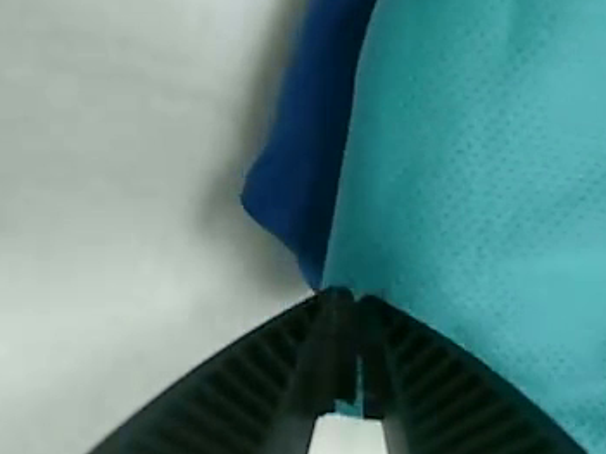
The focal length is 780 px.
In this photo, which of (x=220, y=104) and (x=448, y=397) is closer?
(x=448, y=397)

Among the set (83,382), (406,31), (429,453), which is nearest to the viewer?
(429,453)

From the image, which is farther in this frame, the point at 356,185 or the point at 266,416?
the point at 356,185

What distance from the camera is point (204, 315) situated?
150 millimetres

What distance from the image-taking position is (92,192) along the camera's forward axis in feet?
0.479

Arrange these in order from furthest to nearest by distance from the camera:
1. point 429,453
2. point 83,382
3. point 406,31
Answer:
1. point 83,382
2. point 406,31
3. point 429,453

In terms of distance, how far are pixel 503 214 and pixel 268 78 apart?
1.96 inches

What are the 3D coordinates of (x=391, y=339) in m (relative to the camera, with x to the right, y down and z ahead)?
(0.013, 0.017, 0.119)

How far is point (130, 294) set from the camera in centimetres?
14.9

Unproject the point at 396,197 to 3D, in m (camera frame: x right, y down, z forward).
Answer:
(0.015, -0.005, 0.128)

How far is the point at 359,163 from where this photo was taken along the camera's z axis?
0.130 metres

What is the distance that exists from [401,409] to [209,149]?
0.213 feet

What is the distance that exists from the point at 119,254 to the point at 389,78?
0.060 m

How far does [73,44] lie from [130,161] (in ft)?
0.073

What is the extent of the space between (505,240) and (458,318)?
0.050 ft

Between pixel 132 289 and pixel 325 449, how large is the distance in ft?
0.160

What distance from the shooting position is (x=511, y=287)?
12.9 cm

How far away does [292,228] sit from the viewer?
141 mm

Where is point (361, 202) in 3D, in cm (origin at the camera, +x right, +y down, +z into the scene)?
(1.0, -0.4, 13.0)

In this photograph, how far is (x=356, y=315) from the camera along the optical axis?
128 millimetres

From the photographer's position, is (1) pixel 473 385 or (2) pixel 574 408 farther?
(2) pixel 574 408

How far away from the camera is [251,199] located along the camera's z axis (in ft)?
0.459

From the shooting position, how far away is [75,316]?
14.9 cm
